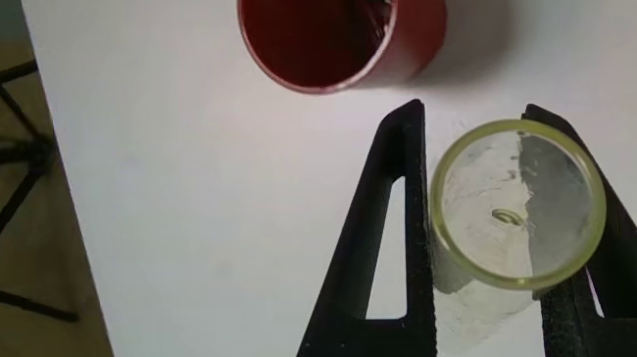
- Say whether the spot at pixel [235, 351] is located less than 1 m from the camera that shot this.
a: Yes
b: No
- a
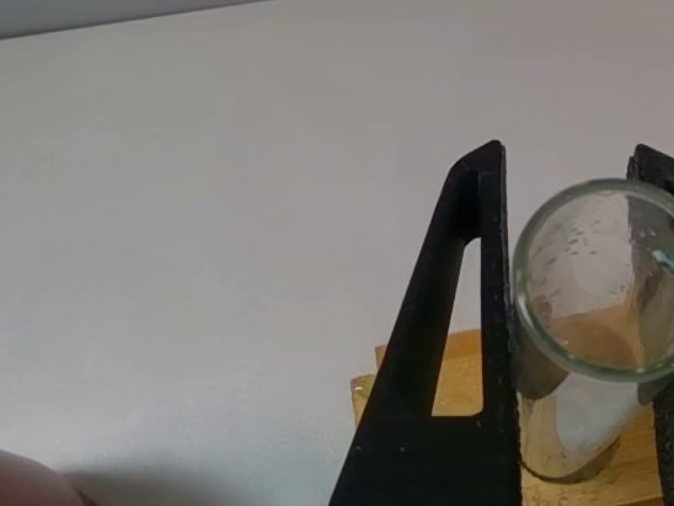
- Say whether the spot at pixel [174, 73] is located less than 0.2 m from the camera that shot this.
a: Yes
b: No
- b
